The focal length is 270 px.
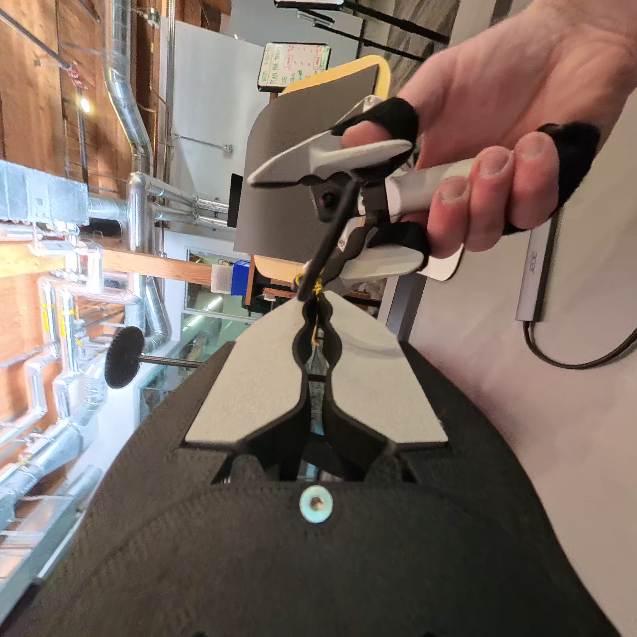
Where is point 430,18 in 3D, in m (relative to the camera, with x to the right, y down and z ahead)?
(1.035, -2.770, 2.464)

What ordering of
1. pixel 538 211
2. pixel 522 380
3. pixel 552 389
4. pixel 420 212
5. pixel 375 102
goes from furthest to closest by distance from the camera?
pixel 375 102, pixel 522 380, pixel 552 389, pixel 420 212, pixel 538 211

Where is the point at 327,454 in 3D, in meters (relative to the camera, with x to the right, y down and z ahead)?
(0.043, 0.642, 1.260)

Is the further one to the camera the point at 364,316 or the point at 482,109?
the point at 482,109

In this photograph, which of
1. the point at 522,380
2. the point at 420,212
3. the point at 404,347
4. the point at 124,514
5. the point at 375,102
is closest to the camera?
the point at 124,514

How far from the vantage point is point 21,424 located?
2.293 m

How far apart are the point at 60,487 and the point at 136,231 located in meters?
3.037

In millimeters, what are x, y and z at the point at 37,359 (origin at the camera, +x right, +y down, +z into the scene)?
(-2548, 369, 2427)

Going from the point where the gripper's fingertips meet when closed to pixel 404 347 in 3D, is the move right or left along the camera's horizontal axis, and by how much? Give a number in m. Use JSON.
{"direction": "right", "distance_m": 0.029}

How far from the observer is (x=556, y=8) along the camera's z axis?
0.419 feet

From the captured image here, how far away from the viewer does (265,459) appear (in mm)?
68

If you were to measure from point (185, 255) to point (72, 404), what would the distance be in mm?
2164

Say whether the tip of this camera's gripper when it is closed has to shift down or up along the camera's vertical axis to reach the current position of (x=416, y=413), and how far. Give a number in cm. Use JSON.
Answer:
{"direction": "down", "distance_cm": 3.6}

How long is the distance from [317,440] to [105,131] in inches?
169.24

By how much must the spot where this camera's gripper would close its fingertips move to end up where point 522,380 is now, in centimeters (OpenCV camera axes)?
(21.1, 7.5, 13.4)

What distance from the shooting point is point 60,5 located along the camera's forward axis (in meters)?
2.533

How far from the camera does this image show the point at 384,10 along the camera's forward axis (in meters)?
3.902

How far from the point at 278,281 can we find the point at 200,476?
2633mm

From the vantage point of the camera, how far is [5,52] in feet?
6.726

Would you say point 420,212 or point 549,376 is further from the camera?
point 549,376

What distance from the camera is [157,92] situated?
132.02 inches

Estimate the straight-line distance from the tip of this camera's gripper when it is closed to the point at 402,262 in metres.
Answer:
0.055

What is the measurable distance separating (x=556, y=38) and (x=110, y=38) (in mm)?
3687

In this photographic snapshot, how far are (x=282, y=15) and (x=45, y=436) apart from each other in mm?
7221

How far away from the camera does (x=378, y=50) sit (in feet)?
13.293

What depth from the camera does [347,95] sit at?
0.401 m

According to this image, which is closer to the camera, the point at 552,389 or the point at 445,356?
the point at 552,389
